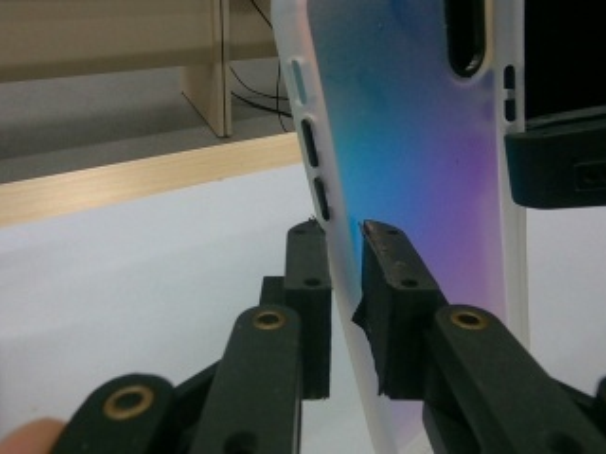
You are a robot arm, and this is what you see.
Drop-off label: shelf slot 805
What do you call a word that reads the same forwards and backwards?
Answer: A palindrome
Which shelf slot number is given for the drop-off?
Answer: The drop-off is shelf slot 805.
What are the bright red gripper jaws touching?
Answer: The jaws are black, not red.
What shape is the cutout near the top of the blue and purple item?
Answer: It is an elongated opening with rounded ends.
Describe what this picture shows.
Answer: Black gripper jaws are at the edge of a pale-rimmed phone case with blue and purple tones, above a white surface with a light wood edge.
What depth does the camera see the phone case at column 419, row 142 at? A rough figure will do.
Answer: 127 millimeters
